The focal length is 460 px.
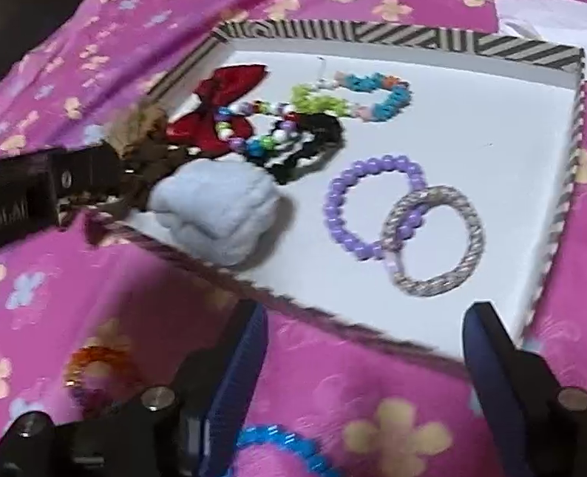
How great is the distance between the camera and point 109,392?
0.808ft

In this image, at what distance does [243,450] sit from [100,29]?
67.5 cm

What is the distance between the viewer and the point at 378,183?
27.1cm

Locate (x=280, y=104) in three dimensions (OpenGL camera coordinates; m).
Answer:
(-0.011, 0.100, -0.330)

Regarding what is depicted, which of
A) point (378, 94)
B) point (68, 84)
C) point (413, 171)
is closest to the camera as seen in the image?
point (413, 171)

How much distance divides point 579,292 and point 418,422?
0.331 feet

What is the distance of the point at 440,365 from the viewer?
178 millimetres

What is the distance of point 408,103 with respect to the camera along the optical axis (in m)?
0.302

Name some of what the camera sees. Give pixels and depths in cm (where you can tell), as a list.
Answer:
- orange-purple bracelet (100,376)
- white fluffy scrunchie (219,214): 23.8 cm
- purple bead bracelet (374,206)
- grey woven ring (433,243)

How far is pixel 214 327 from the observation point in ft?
0.822

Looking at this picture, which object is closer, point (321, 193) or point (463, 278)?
point (463, 278)

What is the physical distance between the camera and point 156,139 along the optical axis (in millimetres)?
347

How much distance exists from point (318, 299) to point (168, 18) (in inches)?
20.09

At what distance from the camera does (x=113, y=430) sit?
77 millimetres

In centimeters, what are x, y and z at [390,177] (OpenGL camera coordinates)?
(5.9, 3.7, -27.0)

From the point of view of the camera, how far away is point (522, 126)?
0.848 ft

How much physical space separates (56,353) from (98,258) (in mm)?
78

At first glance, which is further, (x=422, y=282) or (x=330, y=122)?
(x=330, y=122)
